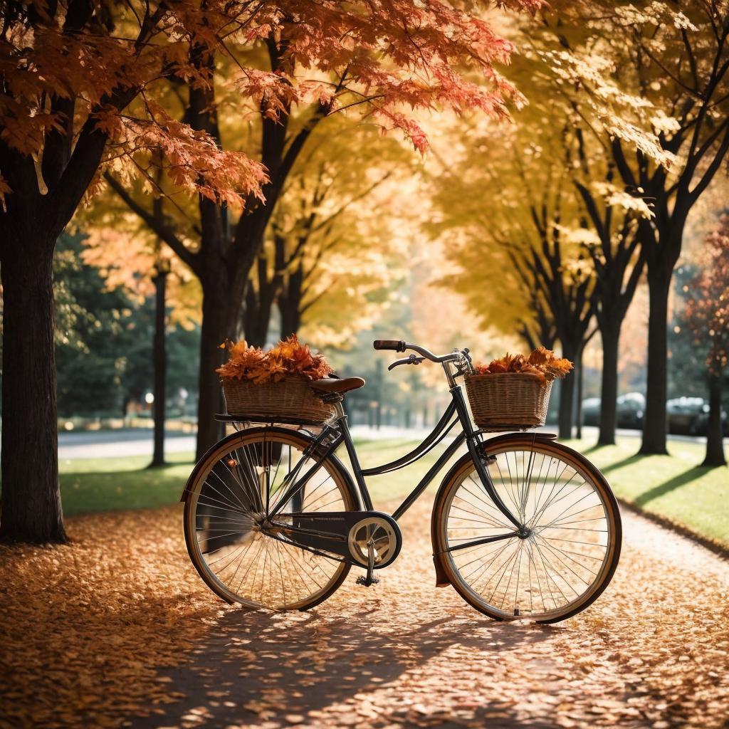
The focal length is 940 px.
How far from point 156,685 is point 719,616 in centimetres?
329

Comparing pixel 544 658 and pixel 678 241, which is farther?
pixel 678 241

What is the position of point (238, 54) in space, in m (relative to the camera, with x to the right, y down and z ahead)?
(-1.39, -3.40, 10.27)

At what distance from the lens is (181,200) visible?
12922mm

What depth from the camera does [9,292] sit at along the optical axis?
264 inches

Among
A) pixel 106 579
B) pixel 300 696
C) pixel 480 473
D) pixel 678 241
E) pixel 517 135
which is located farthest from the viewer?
pixel 517 135

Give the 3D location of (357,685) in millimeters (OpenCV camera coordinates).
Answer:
(-31, 1336, 3891)

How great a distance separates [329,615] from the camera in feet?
17.1

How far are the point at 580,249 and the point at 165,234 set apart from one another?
37.6ft

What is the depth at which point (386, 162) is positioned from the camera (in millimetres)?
16297

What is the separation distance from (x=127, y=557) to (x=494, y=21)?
9.06 m

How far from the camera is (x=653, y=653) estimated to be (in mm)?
4488

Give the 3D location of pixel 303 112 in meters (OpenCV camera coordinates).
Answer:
(-0.79, -3.27, 12.16)

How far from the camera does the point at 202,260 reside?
9.16 meters

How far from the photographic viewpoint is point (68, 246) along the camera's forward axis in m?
27.9

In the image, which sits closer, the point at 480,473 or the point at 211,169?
the point at 480,473

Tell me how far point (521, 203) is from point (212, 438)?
12509 mm

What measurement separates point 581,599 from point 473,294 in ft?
73.3

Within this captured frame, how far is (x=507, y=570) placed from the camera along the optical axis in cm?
700

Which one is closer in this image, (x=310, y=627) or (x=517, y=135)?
(x=310, y=627)

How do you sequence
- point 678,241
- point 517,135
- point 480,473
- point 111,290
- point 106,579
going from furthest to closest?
point 111,290
point 517,135
point 678,241
point 106,579
point 480,473

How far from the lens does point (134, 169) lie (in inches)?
291

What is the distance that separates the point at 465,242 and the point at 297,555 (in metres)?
18.8
